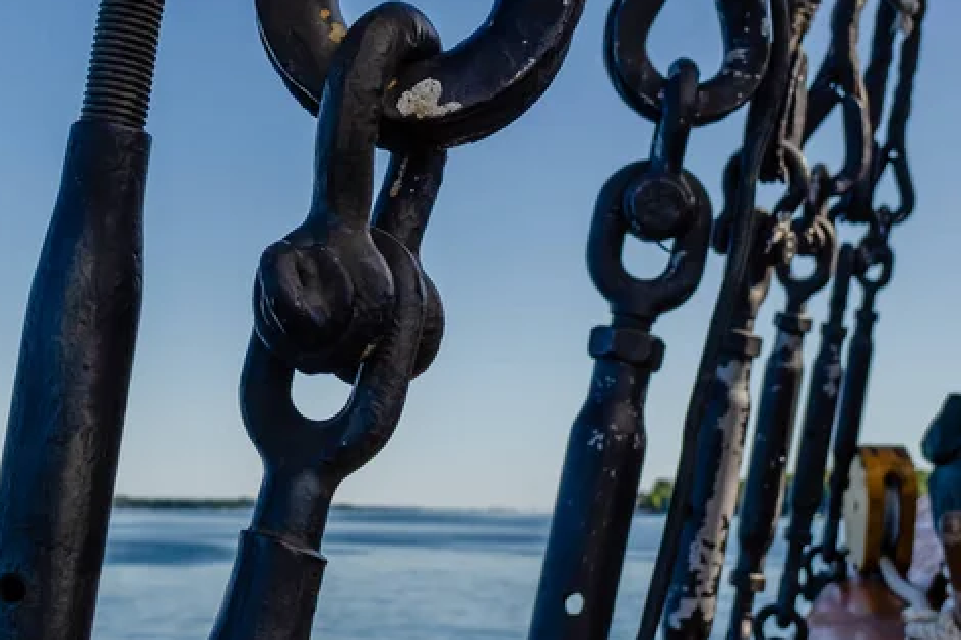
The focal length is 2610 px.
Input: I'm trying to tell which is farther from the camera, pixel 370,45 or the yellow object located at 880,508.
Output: That would be the yellow object located at 880,508.
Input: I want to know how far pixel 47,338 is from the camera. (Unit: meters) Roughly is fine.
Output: Maybe 1.7m.
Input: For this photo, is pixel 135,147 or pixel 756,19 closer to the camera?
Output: It looks like pixel 135,147 is nearer.
